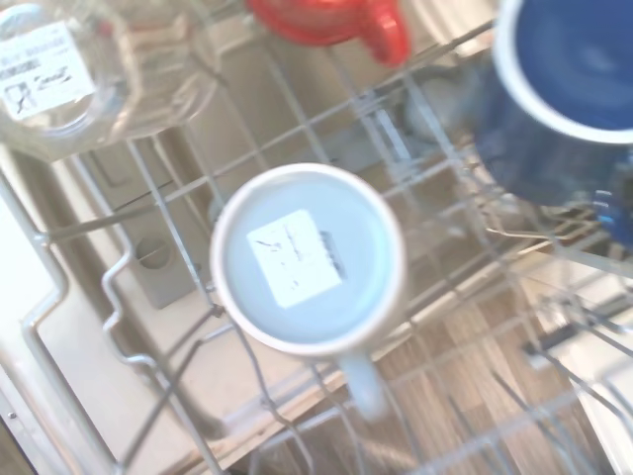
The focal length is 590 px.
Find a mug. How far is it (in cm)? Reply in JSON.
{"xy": [307, 260], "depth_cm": 24.1}
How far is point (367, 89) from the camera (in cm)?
34.9
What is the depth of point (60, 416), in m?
0.54
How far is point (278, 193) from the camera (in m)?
0.24
